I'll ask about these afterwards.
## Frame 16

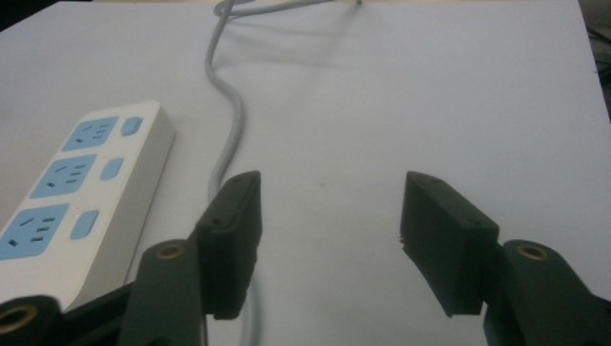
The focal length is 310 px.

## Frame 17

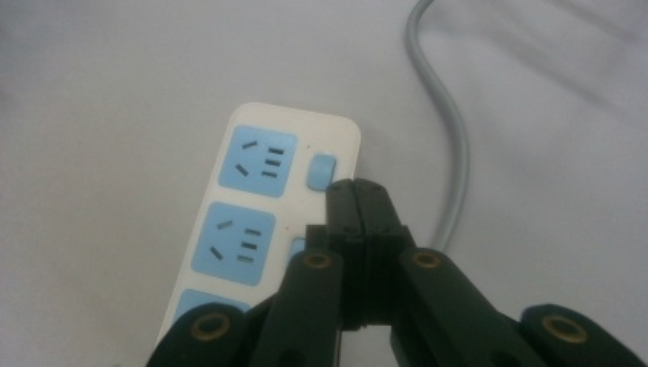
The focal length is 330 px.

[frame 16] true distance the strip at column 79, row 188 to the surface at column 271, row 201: 0.120 m.
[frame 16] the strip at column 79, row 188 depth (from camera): 0.195 m.
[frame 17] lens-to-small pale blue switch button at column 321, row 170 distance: 0.163 m.
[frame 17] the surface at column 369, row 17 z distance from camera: 0.221 m.
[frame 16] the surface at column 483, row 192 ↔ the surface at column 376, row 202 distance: 0.062 m.
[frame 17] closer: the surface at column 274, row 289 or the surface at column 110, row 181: The surface at column 274, row 289.
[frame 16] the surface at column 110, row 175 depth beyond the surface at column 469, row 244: 0.130 m.
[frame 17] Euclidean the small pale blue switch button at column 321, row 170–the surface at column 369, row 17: 0.123 m.
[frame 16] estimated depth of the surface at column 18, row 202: 0.239 m.
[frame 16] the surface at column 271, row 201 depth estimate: 0.202 m.
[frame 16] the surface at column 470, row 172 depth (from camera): 0.193 m.
